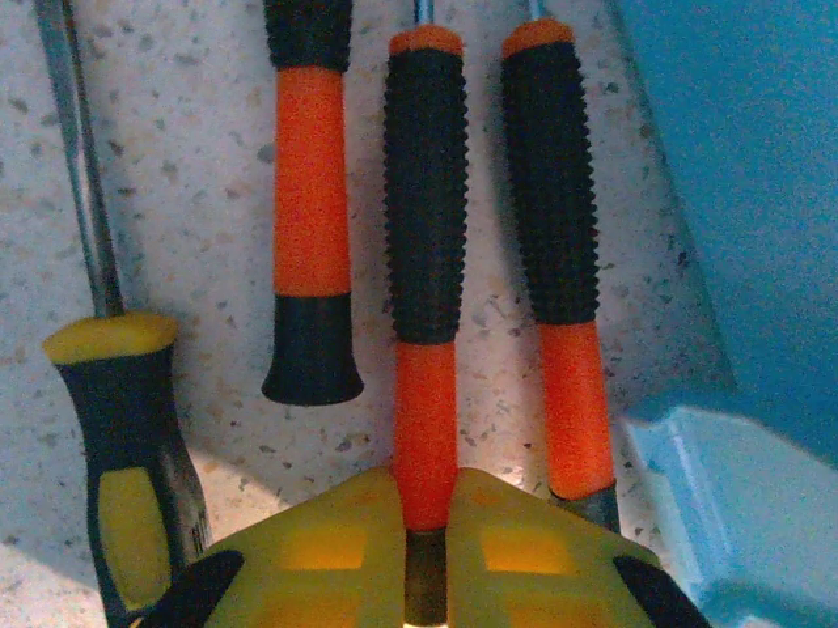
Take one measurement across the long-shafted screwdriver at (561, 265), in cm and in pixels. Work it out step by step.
Actual size ≈ 1.1 cm
Edges: (525, 269), (594, 262)
Size in pixels = √((594 - 525)² + (269 - 262)²) = 69 px
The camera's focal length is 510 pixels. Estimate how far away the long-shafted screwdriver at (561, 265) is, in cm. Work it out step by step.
Distance = focal length · actual size / size in pixels = 510 · 1.1 / 69 = 8.1 cm
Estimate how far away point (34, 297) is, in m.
0.080
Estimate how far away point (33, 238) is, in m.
0.079
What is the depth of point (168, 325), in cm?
7.8
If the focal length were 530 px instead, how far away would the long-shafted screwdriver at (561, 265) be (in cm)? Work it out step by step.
Distance = focal length · actual size / size in pixels = 530 · 1.1 / 69 = 8.4 cm
